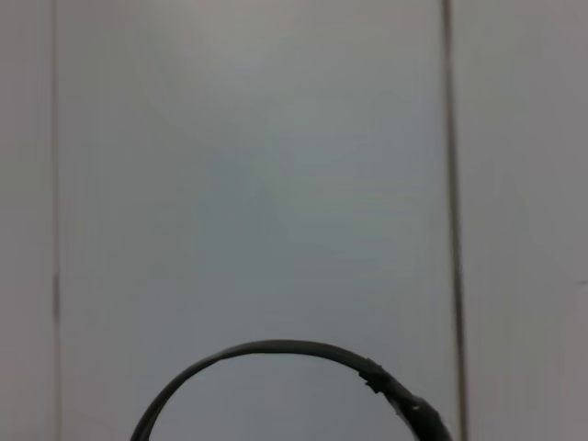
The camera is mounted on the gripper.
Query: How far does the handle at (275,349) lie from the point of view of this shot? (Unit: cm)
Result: 44.2 centimetres
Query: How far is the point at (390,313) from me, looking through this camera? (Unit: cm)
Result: 40.0 centimetres
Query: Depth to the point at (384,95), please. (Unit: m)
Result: 0.408 metres
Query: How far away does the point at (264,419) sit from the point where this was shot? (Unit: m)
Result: 0.444 metres
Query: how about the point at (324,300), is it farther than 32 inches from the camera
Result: Nope
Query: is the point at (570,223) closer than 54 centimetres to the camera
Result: Yep
